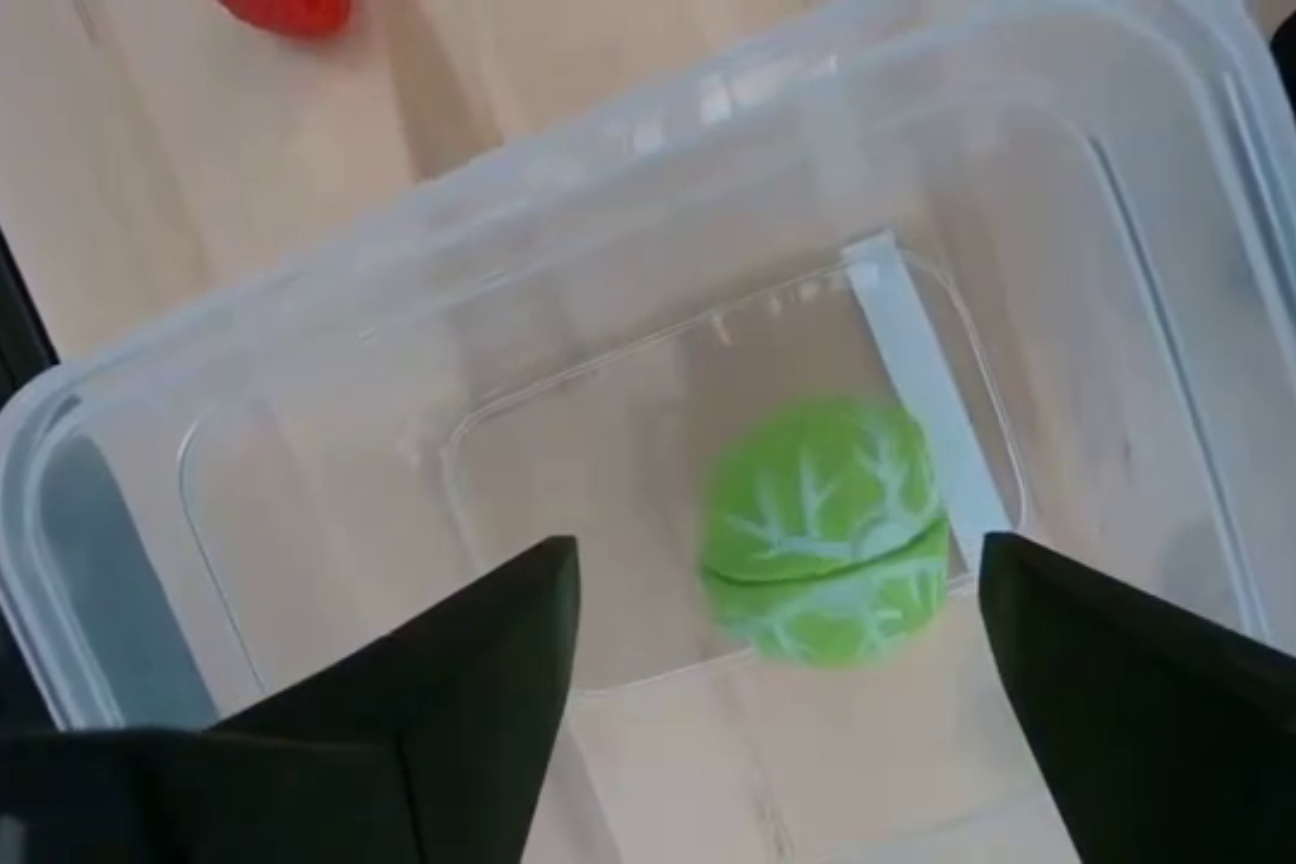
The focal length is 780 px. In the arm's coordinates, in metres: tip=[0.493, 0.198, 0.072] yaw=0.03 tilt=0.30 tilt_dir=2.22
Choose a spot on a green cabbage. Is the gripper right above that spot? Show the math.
Green cabbage: at (822, 558)
Where the gripper would land: (808, 510)
Gap right in the image ≈ 0.003 m
Gap up in the image ≈ -0.009 m
Image right, in the arm's axes = (cos(yaw), sin(yaw)) = (cos(0.03), sin(0.03)) = (1.000, 0.030)
Image up, in the arm's axes = (-sin(yaw), cos(yaw)) = (-0.030, 1.000)
Move = gap right × image right + gap up × image up = 0.003 × (1.000, 0.030) + (-0.009) × (-0.030, 1.000) = (0.003, -0.009) m
Target = tip + move = (0.493, 0.198) + (0.003, -0.009) = (0.496, 0.189) m
Distance to move = √(0.003² + (-0.009)²) = 0.009 m
Lined up (within 0.02 m)? 0.009 < 0.02, so yes
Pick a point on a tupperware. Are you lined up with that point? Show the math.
Tupperware: at (294, 382)
Where the gripper would land: (808, 510)
Gap right in the image ≈ -0.125 m
Gap up in the image ≈ 0.022 m
Image right, in the arm's axes = (cos(yaw), sin(yaw)) = (cos(0.03), sin(0.03)) = (1.000, 0.030)
Image up, in the arm's axes = (-sin(yaw), cos(yaw)) = (-0.030, 1.000)
Move = gap right × image right + gap up × image up = -0.125 × (1.000, 0.030) + 0.022 × (-0.030, 1.000) = (-0.126, 0.018) m
Target = tip + move = (0.493, 0.198) + (-0.126, 0.018) = (0.367, 0.216) m
Distance to move = √((-0.126)² + 0.018²) = 0.127 m
Lined up (within 0.02 m)? 0.127 ≥ 0.02, so no
